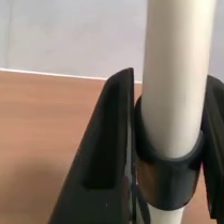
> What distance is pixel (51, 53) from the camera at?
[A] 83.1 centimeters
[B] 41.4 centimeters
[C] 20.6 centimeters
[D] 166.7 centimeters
A
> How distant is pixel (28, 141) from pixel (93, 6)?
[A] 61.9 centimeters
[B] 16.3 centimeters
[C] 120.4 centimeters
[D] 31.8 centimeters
D
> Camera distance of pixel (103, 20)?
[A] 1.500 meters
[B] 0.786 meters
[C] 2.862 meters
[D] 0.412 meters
B
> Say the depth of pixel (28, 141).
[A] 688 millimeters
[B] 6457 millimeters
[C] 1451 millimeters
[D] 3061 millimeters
A
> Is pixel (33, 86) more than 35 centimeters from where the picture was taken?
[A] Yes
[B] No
A
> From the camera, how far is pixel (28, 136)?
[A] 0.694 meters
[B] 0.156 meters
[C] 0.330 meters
A
